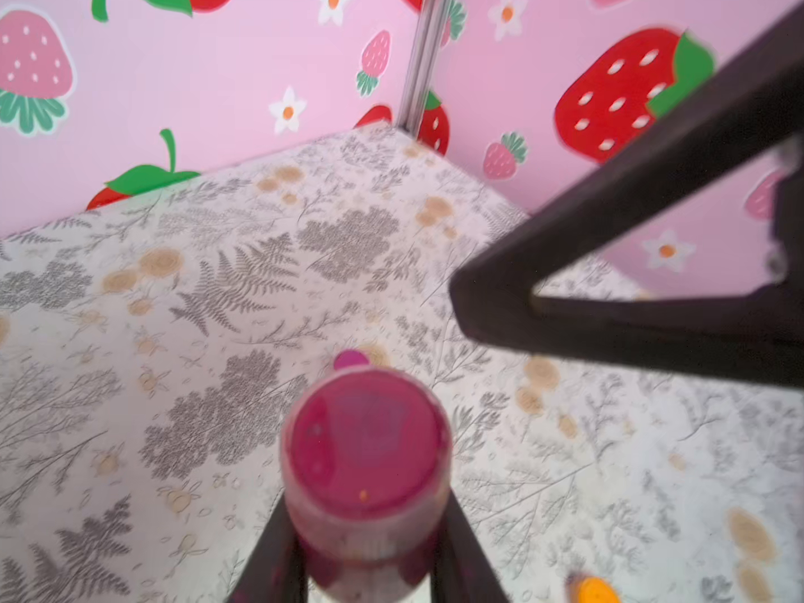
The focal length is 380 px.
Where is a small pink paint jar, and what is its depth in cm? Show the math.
Pixel: (380, 400)
Edge pixels: (284, 483), (449, 483)
Apparent span = 449 - 284 = 165 px
Physical span ≈ 2.8 cm
Distance from the camera = focal length · physical span / apparent span = 380 · 2.8 / 165 = 6.4 cm
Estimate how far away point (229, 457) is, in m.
0.278
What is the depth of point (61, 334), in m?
0.315
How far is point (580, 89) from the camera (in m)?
0.513
